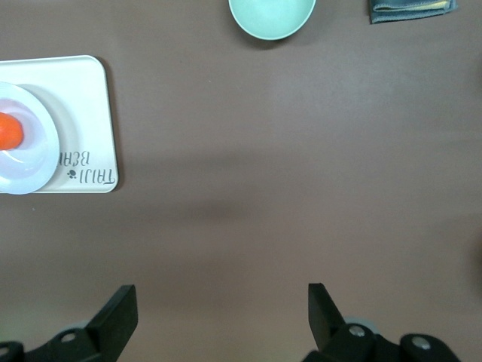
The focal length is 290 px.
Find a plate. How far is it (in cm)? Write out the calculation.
Pixel: (28, 165)
Opposite edges: (29, 93), (29, 192)
Size in the image = 192 − 93 = 99 px
True size ≈ 20.5 cm
Depth = focal length × true size ÷ size in the image = 290 × 20.5 ÷ 99 = 60.1 cm
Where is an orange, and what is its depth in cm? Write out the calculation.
Pixel: (10, 127)
Opposite edges: (11, 116), (11, 148)
Size in the image = 148 − 116 = 32 px
True size ≈ 6.2 cm
Depth = focal length × true size ÷ size in the image = 290 × 6.2 ÷ 32 = 56.2 cm
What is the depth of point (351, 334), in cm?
10.2
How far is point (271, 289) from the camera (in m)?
0.598
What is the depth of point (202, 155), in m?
0.560
